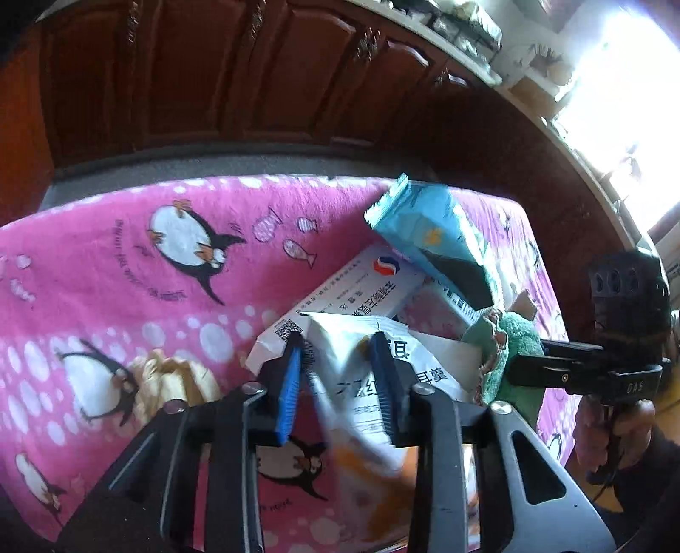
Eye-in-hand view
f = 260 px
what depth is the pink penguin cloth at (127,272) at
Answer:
11.0 cm
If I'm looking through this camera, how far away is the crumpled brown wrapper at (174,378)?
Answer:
9.2 cm
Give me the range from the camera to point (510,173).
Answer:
106.4 cm
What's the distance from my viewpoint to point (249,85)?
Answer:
69.9 cm
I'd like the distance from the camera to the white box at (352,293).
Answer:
15.8 cm
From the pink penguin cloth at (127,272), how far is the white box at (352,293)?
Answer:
13.4 cm
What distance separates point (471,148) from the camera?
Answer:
121.6 cm
